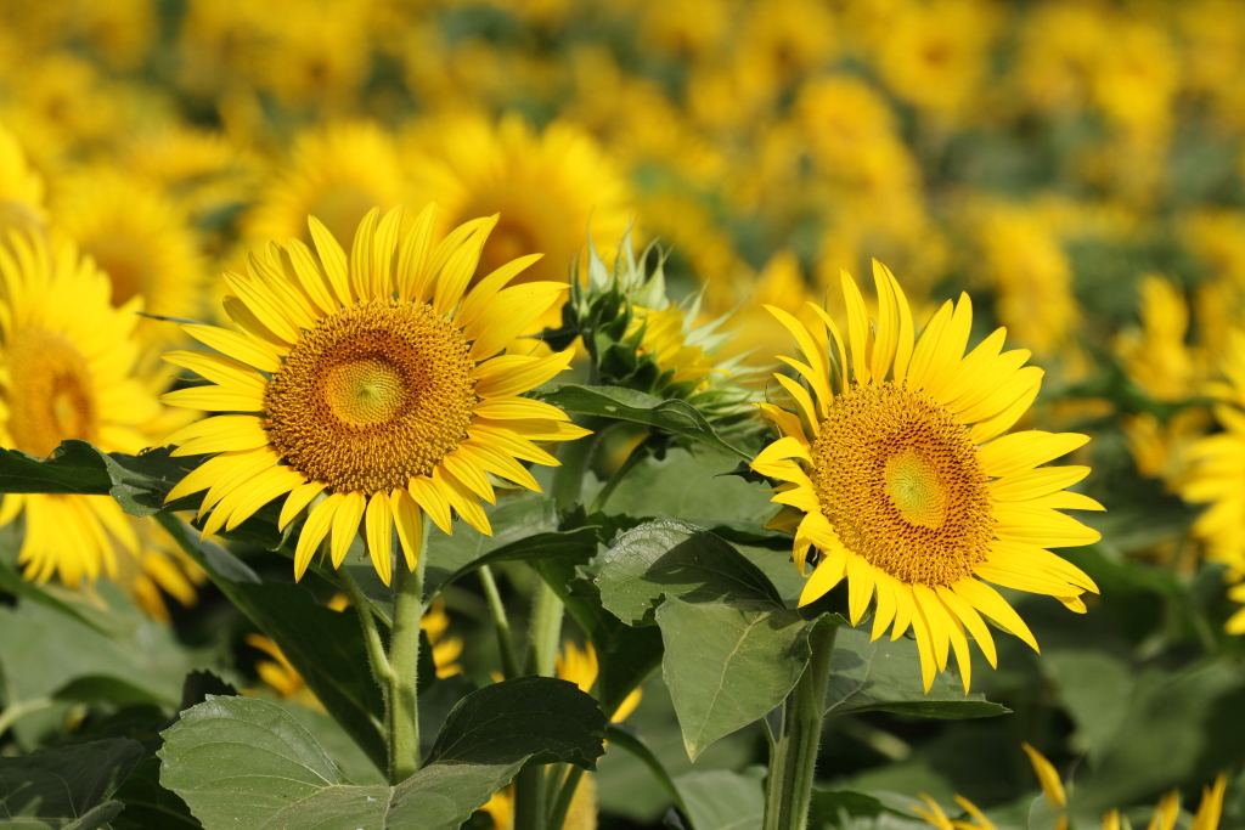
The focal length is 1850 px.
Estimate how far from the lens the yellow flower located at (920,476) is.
72.9 centimetres.
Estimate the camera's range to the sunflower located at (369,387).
72.8 centimetres.
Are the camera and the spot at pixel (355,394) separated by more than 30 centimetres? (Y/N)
Y.
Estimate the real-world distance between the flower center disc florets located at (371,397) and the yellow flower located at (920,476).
21.9 centimetres.
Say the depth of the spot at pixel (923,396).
74.7 centimetres.
